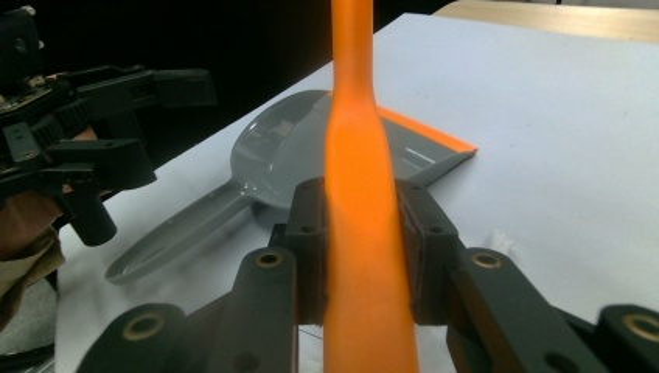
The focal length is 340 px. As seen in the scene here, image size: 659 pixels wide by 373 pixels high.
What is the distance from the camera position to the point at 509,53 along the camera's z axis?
0.32 meters

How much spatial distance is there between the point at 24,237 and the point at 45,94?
96 mm

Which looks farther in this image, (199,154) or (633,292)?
(199,154)

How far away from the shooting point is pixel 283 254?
72 millimetres

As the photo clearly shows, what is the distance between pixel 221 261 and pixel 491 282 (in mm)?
219

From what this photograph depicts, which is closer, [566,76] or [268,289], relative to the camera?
[268,289]

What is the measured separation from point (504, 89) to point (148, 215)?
34.1 centimetres

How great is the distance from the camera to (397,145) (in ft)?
0.89

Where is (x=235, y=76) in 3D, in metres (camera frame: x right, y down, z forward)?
(-0.173, -0.202, 0.624)

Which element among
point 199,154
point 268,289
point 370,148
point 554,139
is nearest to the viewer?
point 268,289

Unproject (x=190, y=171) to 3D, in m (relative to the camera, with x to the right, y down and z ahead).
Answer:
(-0.143, -0.015, 0.348)

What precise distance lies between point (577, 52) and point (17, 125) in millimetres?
403

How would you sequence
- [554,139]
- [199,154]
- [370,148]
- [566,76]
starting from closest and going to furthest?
[370,148] < [554,139] < [566,76] < [199,154]

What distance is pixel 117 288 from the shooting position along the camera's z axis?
0.26 metres

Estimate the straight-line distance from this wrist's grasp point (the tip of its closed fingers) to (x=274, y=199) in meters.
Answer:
0.14

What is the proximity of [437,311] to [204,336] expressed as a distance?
4.9 centimetres

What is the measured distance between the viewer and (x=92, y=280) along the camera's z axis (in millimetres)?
275

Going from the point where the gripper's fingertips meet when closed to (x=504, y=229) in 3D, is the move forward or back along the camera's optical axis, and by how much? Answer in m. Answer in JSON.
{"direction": "forward", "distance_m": 0.086}

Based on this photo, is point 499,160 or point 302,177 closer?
point 499,160

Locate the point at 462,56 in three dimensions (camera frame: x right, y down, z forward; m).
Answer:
(0.137, -0.132, 0.344)

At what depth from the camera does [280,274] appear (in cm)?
6.5

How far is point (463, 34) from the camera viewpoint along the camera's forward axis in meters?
0.38

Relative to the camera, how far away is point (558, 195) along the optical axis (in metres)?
0.20

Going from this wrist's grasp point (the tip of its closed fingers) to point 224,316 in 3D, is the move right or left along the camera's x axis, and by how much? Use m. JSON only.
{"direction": "left", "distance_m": 0.026}

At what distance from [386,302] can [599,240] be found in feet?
0.54

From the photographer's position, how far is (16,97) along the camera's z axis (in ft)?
0.61

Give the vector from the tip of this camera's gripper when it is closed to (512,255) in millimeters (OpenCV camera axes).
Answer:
(92, 32, 73)
